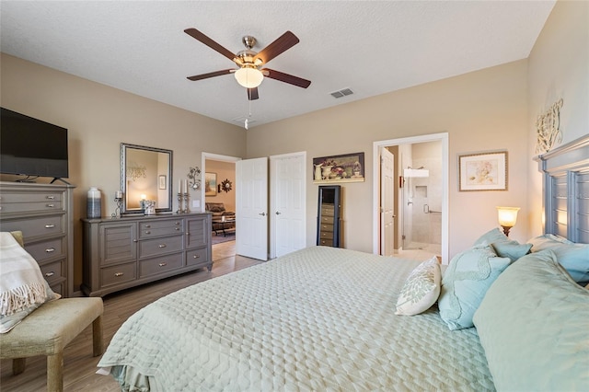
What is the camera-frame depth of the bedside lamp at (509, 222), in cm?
227.7
